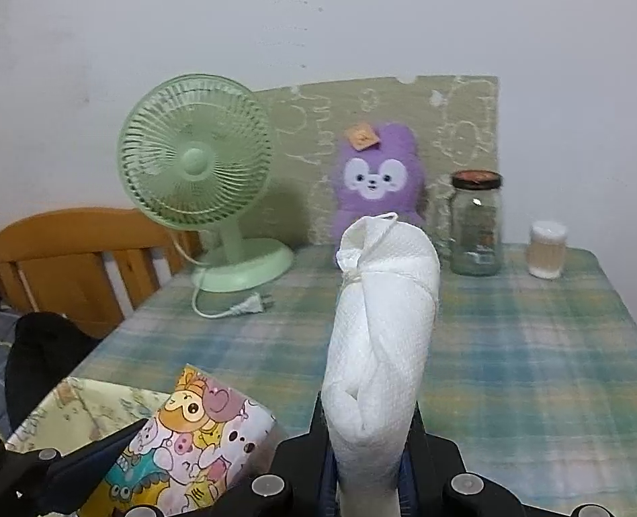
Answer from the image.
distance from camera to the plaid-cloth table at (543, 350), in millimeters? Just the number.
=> 392
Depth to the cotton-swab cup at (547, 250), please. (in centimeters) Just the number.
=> 51.5
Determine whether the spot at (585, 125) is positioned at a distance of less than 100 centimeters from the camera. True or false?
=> true
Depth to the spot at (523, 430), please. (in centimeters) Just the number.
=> 30.1
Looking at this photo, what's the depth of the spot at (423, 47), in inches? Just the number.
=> 22.3
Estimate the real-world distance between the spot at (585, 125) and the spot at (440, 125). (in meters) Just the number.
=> 0.239
